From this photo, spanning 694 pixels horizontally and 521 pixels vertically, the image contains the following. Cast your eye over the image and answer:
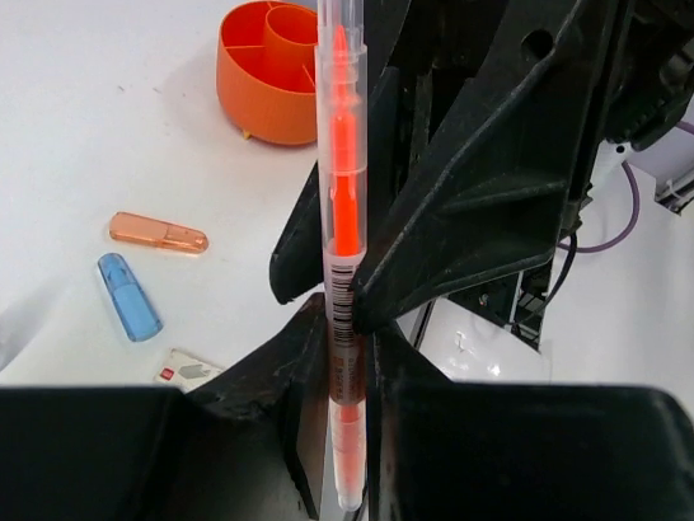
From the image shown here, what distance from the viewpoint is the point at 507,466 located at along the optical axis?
0.031 m

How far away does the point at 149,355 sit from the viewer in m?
0.418

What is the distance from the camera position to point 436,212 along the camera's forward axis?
0.120 m

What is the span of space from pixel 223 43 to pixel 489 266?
0.448 metres

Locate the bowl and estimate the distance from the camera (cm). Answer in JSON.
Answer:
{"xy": [261, 103], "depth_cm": 50.5}

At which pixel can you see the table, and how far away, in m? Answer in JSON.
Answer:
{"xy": [76, 97], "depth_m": 0.530}

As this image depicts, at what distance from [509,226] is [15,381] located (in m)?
0.388

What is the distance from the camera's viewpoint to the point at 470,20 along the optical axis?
0.490ft

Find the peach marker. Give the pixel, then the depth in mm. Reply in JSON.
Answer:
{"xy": [156, 233], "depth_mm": 465}

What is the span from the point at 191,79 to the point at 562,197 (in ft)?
1.792

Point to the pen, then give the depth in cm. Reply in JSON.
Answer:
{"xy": [340, 186], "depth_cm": 10.4}

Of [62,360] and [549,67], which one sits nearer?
[549,67]

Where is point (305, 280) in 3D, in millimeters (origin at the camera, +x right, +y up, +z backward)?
(-11, -5, -135)

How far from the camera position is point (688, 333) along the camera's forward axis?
61.4 cm

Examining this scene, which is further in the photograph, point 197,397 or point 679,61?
point 679,61

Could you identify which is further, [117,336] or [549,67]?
[117,336]

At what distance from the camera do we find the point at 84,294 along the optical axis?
429 millimetres

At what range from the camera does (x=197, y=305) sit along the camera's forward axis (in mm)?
451

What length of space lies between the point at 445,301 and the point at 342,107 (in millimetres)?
449

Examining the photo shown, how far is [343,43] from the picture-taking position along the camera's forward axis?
89mm

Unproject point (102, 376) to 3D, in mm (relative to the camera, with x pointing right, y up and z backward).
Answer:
(-192, -91, -400)
